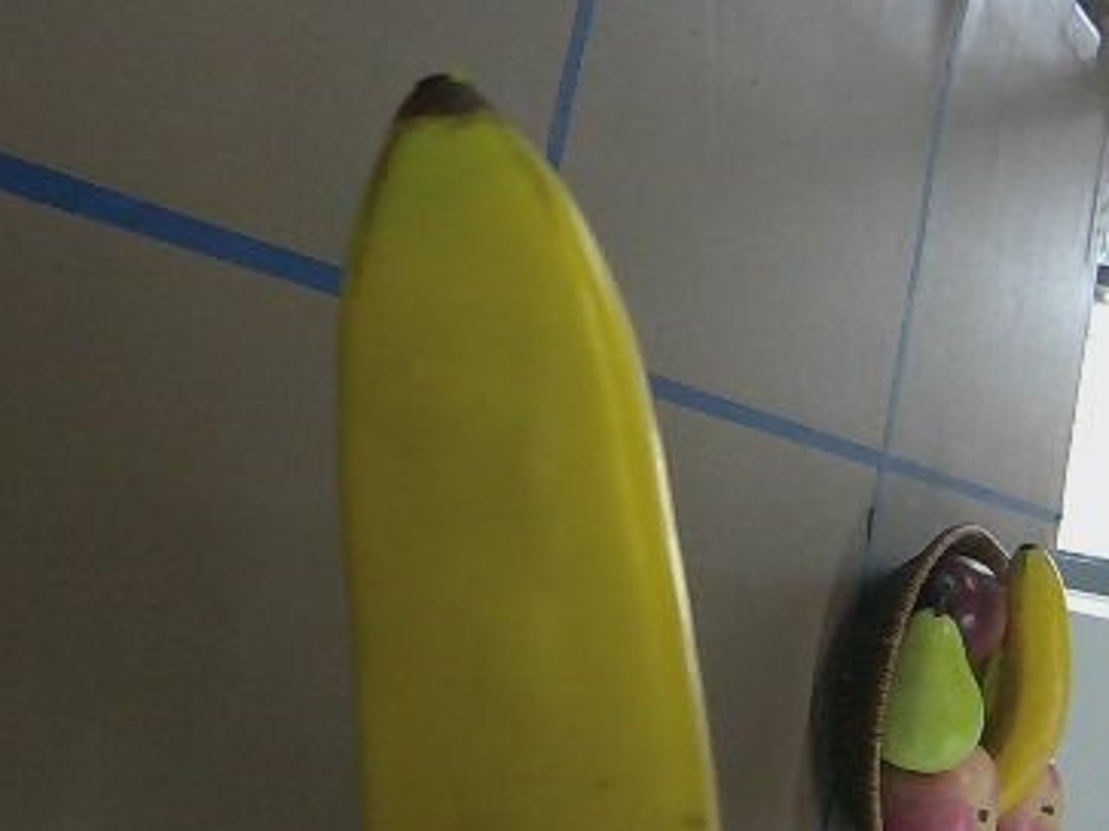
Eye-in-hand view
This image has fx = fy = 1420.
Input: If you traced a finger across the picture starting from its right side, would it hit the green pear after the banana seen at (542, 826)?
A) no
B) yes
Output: A
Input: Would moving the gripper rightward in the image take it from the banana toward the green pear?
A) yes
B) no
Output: A
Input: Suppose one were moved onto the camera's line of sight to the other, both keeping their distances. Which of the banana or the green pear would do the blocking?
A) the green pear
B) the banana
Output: B
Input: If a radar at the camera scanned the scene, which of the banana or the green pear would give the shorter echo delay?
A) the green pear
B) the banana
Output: B
